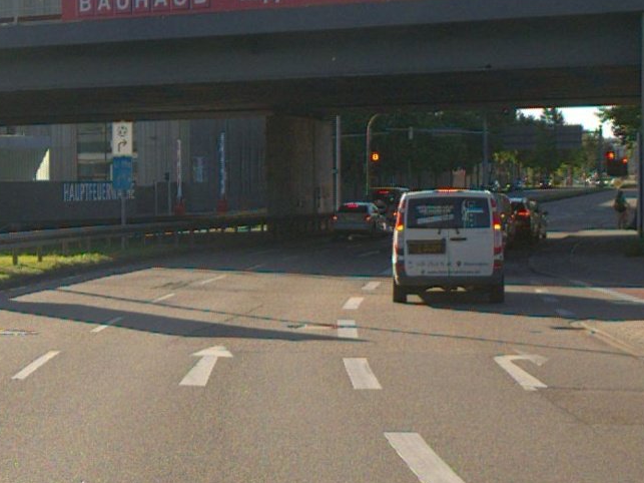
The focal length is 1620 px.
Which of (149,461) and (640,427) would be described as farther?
(640,427)

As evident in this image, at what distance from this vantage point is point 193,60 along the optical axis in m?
50.3

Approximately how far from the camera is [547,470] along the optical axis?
1077 cm

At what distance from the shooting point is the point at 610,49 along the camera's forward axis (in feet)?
150

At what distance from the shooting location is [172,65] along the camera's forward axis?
5056 cm

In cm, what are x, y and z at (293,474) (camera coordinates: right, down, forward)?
(-18, 140, 1027)

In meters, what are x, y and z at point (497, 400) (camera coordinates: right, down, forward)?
(1.54, 1.35, 14.79)

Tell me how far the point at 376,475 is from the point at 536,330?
13950 millimetres

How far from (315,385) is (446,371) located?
6.82ft

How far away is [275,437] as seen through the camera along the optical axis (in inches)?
475

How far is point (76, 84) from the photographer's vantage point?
5175cm

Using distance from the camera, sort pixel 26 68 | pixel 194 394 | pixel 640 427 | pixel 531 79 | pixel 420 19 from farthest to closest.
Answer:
pixel 26 68, pixel 531 79, pixel 420 19, pixel 194 394, pixel 640 427

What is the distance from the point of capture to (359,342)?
21.2 meters

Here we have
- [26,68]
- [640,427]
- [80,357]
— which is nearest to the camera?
[640,427]

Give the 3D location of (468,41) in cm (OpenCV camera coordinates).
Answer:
(414, -546, 4715)

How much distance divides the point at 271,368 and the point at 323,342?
3.66 metres

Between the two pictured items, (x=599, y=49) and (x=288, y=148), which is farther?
(x=288, y=148)

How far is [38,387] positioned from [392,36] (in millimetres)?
34175

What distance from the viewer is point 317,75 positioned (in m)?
48.8

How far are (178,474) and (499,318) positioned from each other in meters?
17.0

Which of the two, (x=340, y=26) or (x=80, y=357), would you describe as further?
(x=340, y=26)

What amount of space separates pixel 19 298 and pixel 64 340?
8.63 metres

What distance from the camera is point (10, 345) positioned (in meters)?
19.2
